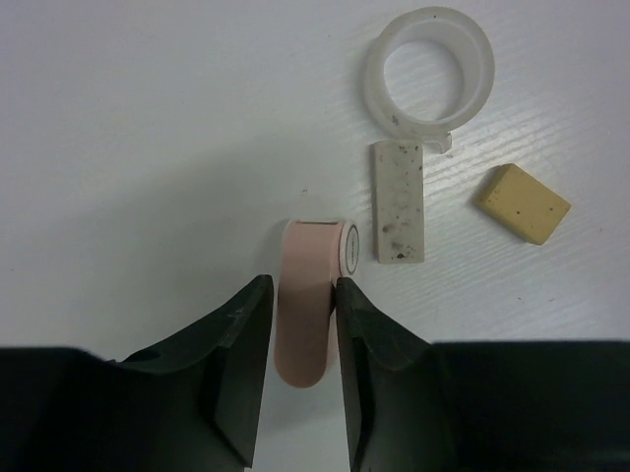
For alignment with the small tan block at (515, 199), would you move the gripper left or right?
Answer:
Right
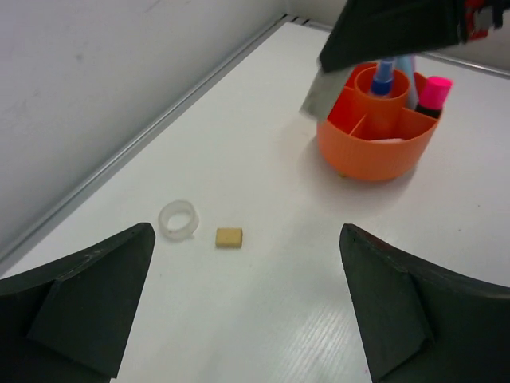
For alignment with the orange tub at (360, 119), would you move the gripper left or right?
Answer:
Right
